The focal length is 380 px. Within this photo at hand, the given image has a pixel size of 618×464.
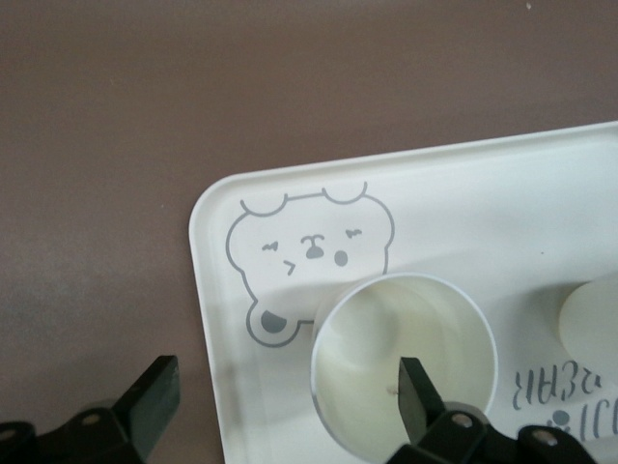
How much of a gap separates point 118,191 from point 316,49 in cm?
15.0

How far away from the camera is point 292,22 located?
0.23 m

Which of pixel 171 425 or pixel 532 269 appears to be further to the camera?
pixel 532 269

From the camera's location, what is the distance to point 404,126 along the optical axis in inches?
9.40

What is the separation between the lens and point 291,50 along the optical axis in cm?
23.5

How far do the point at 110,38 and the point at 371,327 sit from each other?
0.24 meters

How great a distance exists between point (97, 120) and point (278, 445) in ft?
0.73

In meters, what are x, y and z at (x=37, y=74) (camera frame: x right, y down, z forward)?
(-0.163, -0.096, 0.220)

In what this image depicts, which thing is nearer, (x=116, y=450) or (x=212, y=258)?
(x=116, y=450)

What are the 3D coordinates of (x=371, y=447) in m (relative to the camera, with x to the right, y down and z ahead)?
(0.026, 0.094, 0.165)

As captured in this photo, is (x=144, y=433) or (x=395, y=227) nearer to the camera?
(x=144, y=433)

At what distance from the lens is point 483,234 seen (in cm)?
23.9

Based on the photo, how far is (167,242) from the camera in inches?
8.77

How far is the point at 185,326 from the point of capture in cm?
22.1

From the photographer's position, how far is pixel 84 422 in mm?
103

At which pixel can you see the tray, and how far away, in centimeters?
(464, 193), 23.8 centimeters

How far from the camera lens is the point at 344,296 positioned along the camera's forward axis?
0.20 m

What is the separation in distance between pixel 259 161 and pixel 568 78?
0.21 meters
